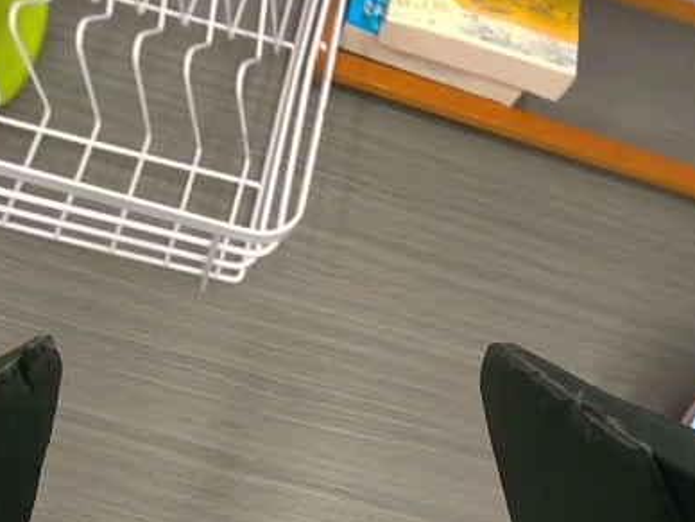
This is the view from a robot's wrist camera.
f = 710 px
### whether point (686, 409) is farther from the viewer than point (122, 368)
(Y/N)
Y

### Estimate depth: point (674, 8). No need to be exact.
0.58 meters

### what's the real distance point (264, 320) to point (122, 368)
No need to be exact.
0.08 meters

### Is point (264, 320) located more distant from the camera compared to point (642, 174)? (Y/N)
N

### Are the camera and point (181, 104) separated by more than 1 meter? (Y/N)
N

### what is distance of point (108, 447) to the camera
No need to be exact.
0.35 meters

